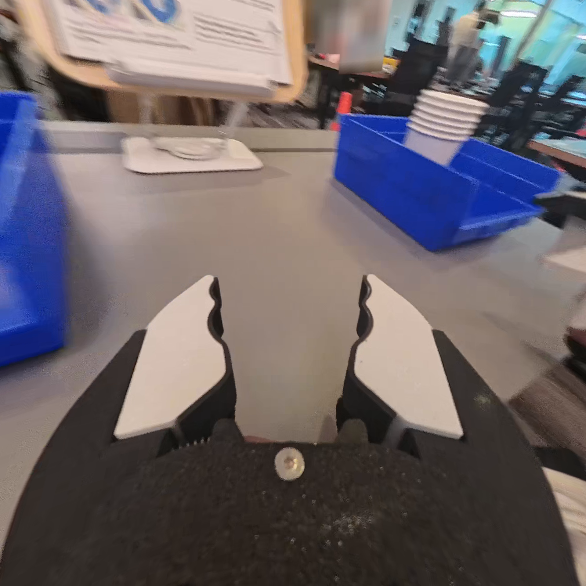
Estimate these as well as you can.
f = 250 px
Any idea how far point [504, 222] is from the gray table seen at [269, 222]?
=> 324mm.
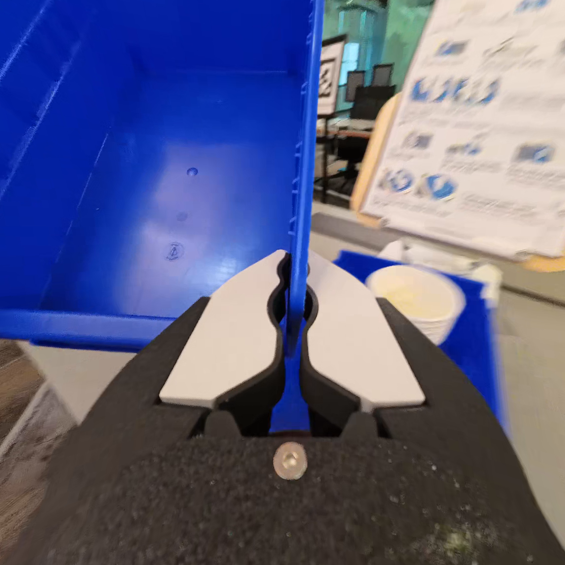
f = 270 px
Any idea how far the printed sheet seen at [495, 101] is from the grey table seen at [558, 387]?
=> 409mm.
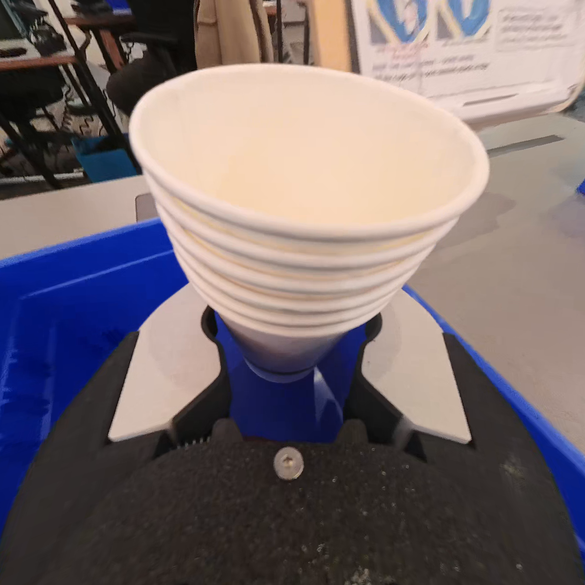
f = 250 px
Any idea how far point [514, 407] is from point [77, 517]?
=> 138mm.
